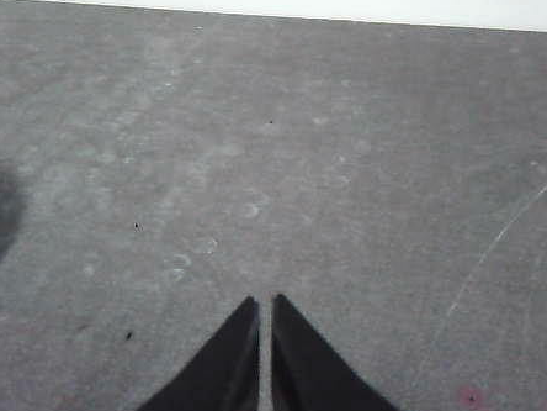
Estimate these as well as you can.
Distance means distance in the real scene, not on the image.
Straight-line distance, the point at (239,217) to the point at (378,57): 12.5 inches.
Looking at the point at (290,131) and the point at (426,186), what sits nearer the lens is the point at (426,186).
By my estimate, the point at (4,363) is 10.0 inches from the camera.
